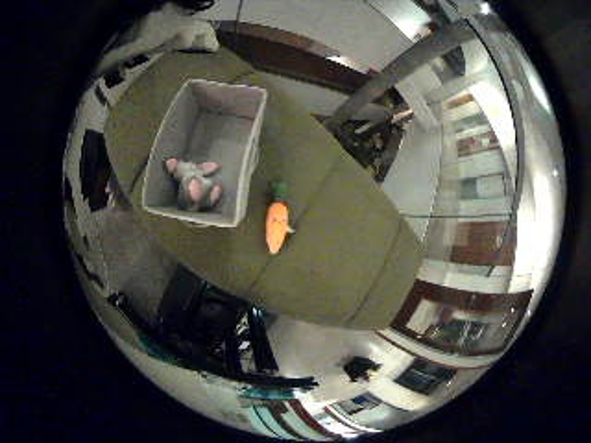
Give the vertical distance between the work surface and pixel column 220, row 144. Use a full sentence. Relative to the work surface, the height of pixel column 220, row 144 is 19 millimetres.
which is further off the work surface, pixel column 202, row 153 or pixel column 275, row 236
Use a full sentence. Of pixel column 202, row 153 and pixel column 275, row 236, pixel column 275, row 236 is higher.
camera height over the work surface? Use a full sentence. The camera is 467 millimetres above the work surface.
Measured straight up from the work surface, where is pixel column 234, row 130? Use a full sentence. Relative to the work surface, the height of pixel column 234, row 130 is 21 millimetres.
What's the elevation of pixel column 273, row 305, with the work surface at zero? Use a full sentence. Relative to the work surface, the height of pixel column 273, row 305 is 0 millimetres.
